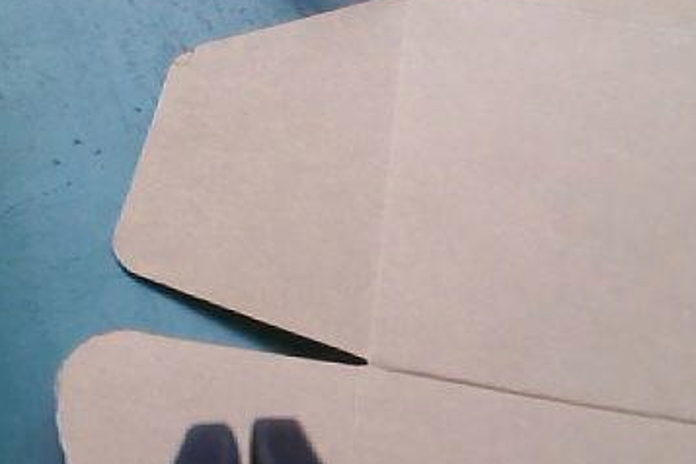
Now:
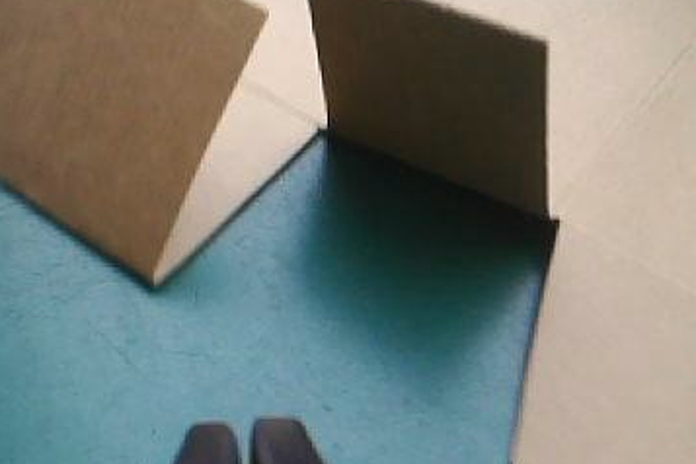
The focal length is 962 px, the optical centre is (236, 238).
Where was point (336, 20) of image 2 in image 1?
moved
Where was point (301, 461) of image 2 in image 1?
on the gripper
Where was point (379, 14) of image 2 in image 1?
moved
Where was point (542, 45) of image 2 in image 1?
moved
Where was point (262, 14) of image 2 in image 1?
moved
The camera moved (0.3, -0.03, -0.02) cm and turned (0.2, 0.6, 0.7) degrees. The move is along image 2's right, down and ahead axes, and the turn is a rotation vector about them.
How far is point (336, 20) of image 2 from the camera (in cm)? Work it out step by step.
In image 1: it moved, so can't triangulate
Depth by eye: about 33.3 cm
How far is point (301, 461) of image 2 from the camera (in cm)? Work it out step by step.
In image 1: it moves with the camera, so can't triangulate
Depth by eye: about 10.3 cm
